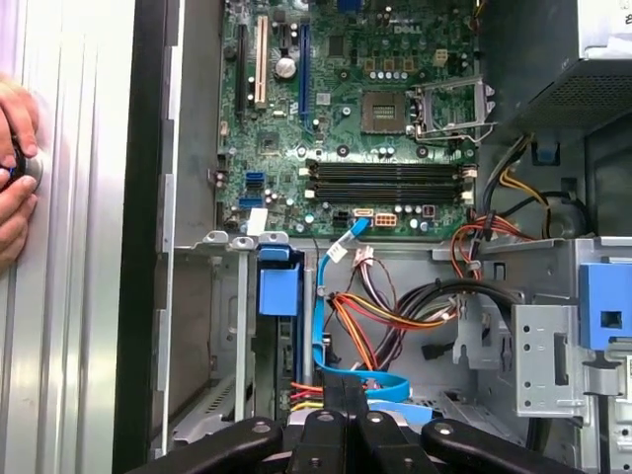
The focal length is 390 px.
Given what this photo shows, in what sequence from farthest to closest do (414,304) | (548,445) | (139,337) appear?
(414,304) → (548,445) → (139,337)

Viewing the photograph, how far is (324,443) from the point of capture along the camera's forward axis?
96mm

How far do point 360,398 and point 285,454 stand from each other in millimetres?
38

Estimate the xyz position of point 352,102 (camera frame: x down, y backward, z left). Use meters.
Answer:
(-0.137, -0.382, -0.035)

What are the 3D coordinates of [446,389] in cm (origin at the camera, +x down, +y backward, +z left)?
(14.2, -37.4, -12.6)

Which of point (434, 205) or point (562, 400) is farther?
point (434, 205)

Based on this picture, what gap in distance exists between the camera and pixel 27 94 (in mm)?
393

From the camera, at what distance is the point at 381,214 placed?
0.362 m

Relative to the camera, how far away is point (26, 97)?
390 millimetres

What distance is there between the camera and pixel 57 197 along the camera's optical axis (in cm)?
40.3

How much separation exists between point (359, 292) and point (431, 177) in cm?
12.9

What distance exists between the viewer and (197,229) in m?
0.334

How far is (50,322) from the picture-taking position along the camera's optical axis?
39.4 centimetres

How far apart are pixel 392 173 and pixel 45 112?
14.40 inches

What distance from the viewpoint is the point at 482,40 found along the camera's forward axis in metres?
0.377

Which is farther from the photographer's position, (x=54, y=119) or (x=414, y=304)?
(x=54, y=119)

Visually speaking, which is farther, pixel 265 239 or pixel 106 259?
pixel 106 259

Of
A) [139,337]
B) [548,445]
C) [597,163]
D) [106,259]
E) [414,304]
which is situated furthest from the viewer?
[106,259]

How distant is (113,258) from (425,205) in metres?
0.316

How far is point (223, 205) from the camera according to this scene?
378mm

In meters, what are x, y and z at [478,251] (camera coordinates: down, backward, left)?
(0.008, -0.350, -0.146)

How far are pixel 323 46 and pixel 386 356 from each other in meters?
0.301

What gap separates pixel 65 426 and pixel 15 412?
0.053 metres
